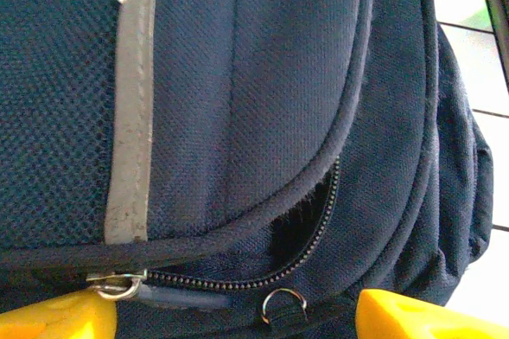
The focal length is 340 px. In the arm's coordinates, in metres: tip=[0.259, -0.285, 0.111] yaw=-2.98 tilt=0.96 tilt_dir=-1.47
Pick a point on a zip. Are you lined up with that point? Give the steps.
Zip: at (114, 286)
Going straight down, the gripper lands at: (233, 311)
Error right in the image ≈ -0.031 m
Error up in the image ≈ 0.002 m
Image right, in the arm's axes = (cos(yaw), sin(yaw)) = (cos(-2.98), sin(-2.98)) = (-0.987, -0.161)
Image up, in the arm's axes = (-sin(yaw), cos(yaw)) = (0.161, -0.987)
Move = error right * image right + error up * image up = -0.031 * (-0.987, -0.161) + 0.002 * (0.161, -0.987) = (0.031, 0.003) m
Target = tip + move = (0.259, -0.285) + (0.031, 0.003) = (0.290, -0.282) m
Length of the move = sqrt(0.031^2 + 0.003^2) = 0.031 m
Lined up (within 0.02 m)? 0.031 >= 0.02, so no
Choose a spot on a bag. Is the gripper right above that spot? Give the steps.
Bag: at (231, 152)
Going straight down, the gripper lands at: (233, 311)
Error right in the image ≈ -0.004 m
Error up in the image ≈ 0.033 m
Image right, in the arm's axes = (cos(yaw), sin(yaw)) = (cos(-2.98), sin(-2.98)) = (-0.987, -0.161)
Image up, in the arm's axes = (-sin(yaw), cos(yaw)) = (0.161, -0.987)
Move = error right * image right + error up * image up = -0.004 * (-0.987, -0.161) + 0.033 * (0.161, -0.987) = (0.009, -0.032) m
Target = tip + move = (0.259, -0.285) + (0.009, -0.032) = (0.268, -0.317) m
Length of the move = sqrt(0.009^2 + (-0.032)^2) = 0.033 m
Lined up (within 0.02 m)? 0.033 >= 0.02, so no
